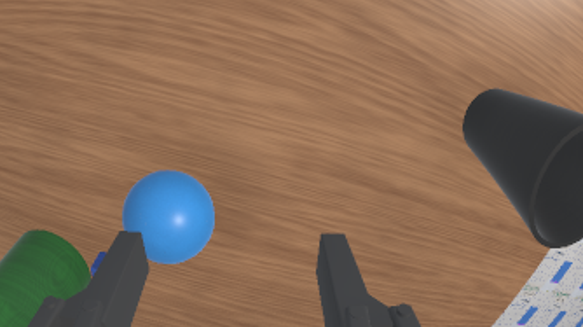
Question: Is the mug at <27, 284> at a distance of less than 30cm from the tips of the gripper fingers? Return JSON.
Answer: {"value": true}

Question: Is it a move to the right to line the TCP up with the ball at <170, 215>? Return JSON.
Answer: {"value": false}

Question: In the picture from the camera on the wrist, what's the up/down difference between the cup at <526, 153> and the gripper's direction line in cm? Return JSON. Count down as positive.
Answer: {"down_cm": -4.1}

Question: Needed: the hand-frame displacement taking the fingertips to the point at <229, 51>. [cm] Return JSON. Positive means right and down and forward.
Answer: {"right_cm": -0.5, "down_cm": -6.5, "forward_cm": 9.7}

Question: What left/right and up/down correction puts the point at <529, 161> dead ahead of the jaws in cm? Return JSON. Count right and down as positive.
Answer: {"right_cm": 13.3, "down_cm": -3.9}

